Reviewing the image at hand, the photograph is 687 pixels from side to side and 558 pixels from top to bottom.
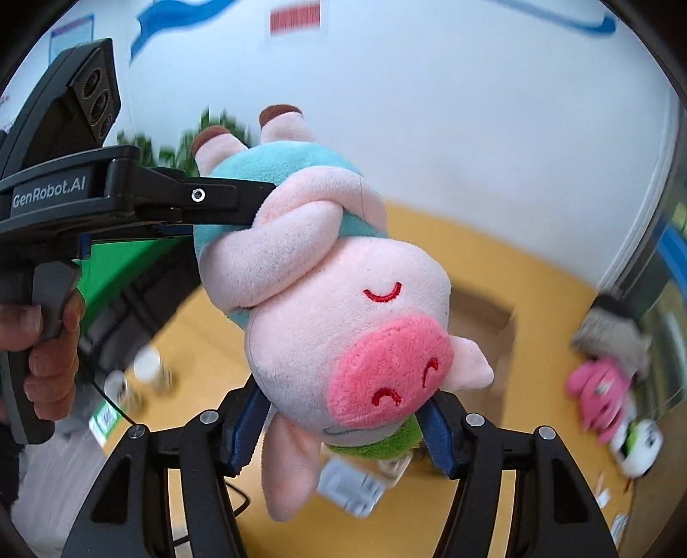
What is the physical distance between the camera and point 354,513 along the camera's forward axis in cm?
33.4

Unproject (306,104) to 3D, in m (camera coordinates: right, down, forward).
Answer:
(-0.125, -0.705, 0.778)

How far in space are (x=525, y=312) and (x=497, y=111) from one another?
0.646m

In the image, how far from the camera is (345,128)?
886mm

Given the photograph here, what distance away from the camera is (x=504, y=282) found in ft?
2.391

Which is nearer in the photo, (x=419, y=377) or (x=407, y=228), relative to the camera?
(x=419, y=377)

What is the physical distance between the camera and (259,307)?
0.304ft

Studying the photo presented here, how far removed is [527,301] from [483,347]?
0.944 feet

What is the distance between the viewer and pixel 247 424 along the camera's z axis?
83mm

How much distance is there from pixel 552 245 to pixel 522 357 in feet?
1.676

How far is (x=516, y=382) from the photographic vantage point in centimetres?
50.0

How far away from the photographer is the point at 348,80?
73.1cm

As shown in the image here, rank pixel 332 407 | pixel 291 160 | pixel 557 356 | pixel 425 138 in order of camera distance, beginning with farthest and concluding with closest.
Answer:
pixel 425 138 → pixel 557 356 → pixel 291 160 → pixel 332 407

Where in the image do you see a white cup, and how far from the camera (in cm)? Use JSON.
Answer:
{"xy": [146, 369], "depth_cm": 41.2}

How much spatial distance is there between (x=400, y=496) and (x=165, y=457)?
0.446 metres

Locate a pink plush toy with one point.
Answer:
(597, 395)

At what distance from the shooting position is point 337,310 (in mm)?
81

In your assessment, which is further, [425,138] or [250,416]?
[425,138]

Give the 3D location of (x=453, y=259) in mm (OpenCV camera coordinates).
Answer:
(364, -120, 789)
